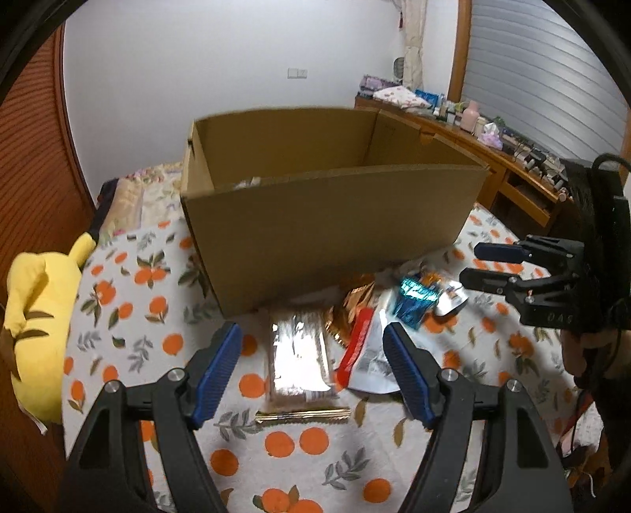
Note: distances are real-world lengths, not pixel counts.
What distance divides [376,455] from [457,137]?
5.248 ft

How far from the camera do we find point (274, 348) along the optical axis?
0.165 m

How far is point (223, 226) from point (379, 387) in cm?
15.1

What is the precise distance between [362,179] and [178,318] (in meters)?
0.195

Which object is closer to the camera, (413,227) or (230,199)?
(230,199)

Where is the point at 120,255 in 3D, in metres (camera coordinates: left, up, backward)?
(0.252, 0.009, -0.242)

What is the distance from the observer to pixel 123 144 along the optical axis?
4.249ft

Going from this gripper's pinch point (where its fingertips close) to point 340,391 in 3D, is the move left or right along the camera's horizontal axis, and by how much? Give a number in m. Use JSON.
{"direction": "right", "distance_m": 0.020}

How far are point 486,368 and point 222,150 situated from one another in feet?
1.364

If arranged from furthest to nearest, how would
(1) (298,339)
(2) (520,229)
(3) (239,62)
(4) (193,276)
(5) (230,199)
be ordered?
(3) (239,62) → (2) (520,229) → (4) (193,276) → (1) (298,339) → (5) (230,199)

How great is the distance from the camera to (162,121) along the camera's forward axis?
4.475 feet

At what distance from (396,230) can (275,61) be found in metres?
1.999

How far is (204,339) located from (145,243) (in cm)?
17.4

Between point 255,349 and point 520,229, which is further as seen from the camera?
point 520,229

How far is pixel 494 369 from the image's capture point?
17.0cm

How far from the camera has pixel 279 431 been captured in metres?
0.138

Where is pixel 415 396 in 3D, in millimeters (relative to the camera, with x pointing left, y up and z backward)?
(-36, -48, -71)

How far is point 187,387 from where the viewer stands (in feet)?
0.222

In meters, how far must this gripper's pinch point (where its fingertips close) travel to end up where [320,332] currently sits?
0.050

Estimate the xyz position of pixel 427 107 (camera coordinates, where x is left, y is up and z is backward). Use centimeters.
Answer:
(-87.8, 119.2, -144.0)

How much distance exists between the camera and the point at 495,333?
20.0 cm

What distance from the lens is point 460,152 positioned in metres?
0.241

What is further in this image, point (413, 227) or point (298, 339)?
point (413, 227)

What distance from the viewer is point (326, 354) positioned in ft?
0.542

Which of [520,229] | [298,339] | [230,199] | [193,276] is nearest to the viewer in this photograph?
[230,199]

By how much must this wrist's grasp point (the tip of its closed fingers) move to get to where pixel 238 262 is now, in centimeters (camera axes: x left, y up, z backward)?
(5.2, 3.5, -3.0)

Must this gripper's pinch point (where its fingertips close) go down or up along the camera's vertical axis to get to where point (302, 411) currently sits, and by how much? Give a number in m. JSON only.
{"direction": "down", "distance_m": 0.067}
